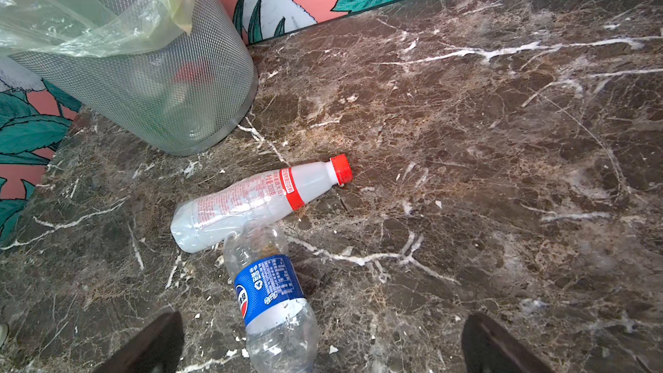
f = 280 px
Q1. If the camera were rotated 180 degrees about its viewing axis, would the blue-labelled bottle at (270, 293) appear to the left of the gripper?
A1. no

Q2. If the gripper must avoid moving toward the blue-labelled bottle at (270, 293), should it shift right or left in the camera image?
A2. right

